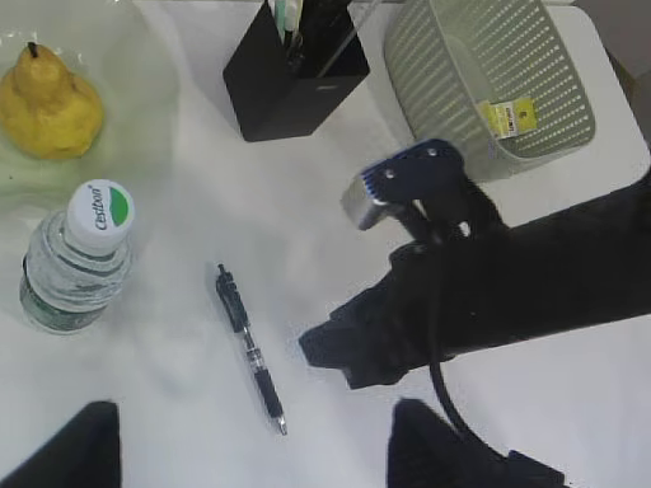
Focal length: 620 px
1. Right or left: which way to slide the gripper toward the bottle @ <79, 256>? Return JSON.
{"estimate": "left"}
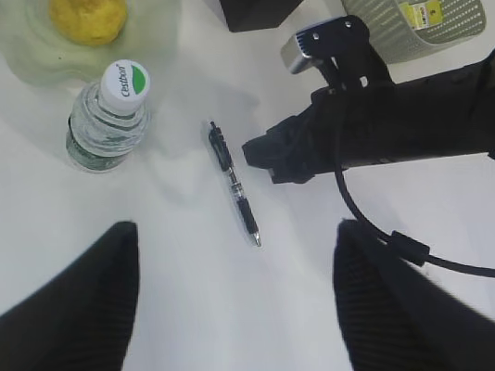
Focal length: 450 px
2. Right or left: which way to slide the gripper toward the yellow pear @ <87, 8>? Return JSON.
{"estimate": "left"}
